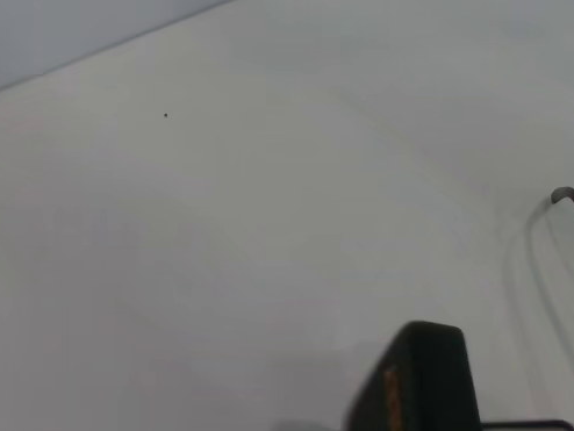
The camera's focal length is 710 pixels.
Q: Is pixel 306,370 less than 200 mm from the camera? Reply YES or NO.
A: NO
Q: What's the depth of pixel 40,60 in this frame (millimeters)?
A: 387 mm
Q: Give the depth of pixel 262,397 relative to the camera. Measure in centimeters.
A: 27.5 cm
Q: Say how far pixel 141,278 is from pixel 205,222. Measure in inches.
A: 1.8 in
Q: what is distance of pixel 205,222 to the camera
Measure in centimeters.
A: 33.5 cm
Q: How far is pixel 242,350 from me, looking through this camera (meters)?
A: 0.288 m
